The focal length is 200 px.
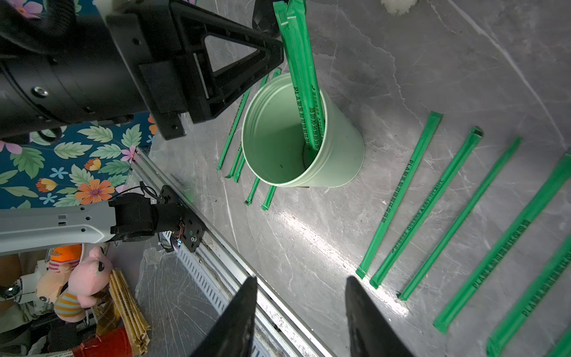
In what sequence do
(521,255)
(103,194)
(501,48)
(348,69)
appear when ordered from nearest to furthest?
(521,255) → (501,48) → (348,69) → (103,194)

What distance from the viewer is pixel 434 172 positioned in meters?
0.262

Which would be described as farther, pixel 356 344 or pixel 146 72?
pixel 146 72

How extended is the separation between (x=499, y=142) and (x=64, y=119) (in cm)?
39.9

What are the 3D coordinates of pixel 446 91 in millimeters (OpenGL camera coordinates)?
(199, 101, -263)

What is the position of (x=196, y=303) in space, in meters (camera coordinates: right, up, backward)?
(-0.229, -0.284, -0.467)

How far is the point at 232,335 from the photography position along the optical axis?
64 millimetres

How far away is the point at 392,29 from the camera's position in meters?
0.301

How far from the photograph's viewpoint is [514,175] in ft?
0.739

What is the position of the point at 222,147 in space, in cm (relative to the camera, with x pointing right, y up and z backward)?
(-16.8, 5.8, -46.5)

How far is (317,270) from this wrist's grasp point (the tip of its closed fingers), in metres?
0.259

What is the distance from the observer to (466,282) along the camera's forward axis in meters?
0.238

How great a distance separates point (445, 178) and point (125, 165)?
87.0 cm

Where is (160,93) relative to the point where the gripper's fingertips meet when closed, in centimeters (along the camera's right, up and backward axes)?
(-7.8, 9.4, -2.1)

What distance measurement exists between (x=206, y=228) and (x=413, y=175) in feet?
1.426

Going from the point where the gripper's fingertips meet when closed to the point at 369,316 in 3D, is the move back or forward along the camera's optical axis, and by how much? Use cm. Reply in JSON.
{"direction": "back", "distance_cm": 2.5}

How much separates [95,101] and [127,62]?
0.145 feet

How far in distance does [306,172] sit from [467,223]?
0.215m

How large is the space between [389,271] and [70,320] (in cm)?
96.2

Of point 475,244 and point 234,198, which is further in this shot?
point 234,198

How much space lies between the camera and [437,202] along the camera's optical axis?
25.8 cm

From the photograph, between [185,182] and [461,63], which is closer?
[461,63]

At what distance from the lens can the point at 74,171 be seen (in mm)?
581

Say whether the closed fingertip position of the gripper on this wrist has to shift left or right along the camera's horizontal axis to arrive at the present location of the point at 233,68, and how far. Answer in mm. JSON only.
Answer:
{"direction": "left", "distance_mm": 49}

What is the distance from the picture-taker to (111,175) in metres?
0.656

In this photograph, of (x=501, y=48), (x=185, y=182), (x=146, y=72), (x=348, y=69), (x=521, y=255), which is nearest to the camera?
(x=146, y=72)

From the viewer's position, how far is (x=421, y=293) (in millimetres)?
260
